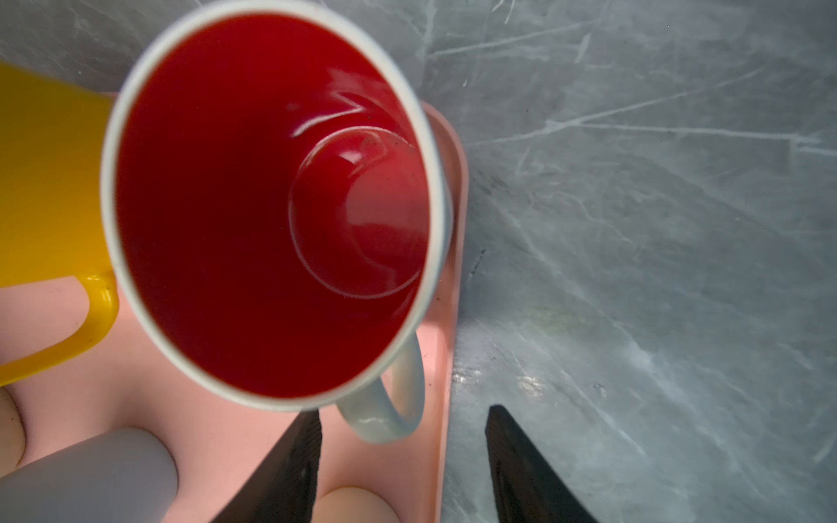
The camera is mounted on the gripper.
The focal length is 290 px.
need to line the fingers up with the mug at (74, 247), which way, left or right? Left
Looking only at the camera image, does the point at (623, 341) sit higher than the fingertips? Yes
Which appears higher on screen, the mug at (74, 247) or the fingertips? The mug at (74, 247)
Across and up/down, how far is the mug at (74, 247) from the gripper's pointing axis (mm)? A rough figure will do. 134 millimeters to the left, then 36 millimeters up
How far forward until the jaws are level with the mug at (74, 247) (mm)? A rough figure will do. 46 millimeters
